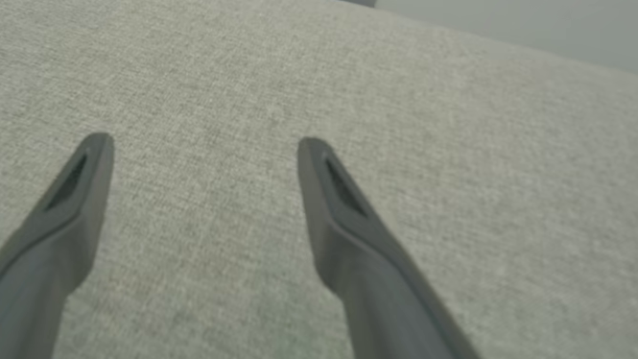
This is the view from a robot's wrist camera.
Prompt: Which one is more in the foreground, pixel (34, 283) or pixel (219, 356)?
Response: pixel (34, 283)

Prompt: I need to know: is pixel (248, 304) nearer the camera than pixel (128, 119) is? Answer yes or no.
Response: yes

Prompt: How far away from the viewer does pixel (269, 106) sit? Report lengths in centimetres.
Response: 16.7 cm

Prompt: please estimate depth for pixel (167, 74)
Report lengths in centimetres.
Response: 16.7 cm

Prompt: How far into the scene is pixel (157, 58), counting from the camera? Report lengths in centimetres.
Response: 17.3 cm

Prompt: Let me check the distance from pixel (269, 106) to pixel (167, 74). Report lengths in centimetres.
Response: 4.1 cm

